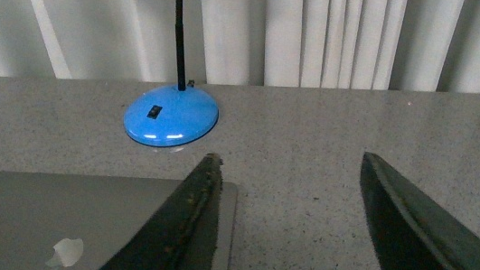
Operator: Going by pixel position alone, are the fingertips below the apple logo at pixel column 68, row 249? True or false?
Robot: false
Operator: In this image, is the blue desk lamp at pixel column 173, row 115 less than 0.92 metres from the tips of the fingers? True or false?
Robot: true
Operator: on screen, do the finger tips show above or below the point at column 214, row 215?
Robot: above
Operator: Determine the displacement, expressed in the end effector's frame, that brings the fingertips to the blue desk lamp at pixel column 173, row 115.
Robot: left: 0.125 metres; down: 0.226 metres; forward: 0.343 metres
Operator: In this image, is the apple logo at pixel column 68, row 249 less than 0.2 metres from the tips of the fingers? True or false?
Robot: false
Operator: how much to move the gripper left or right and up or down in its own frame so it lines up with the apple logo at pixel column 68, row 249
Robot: left: 0.191 metres; down: 0.247 metres
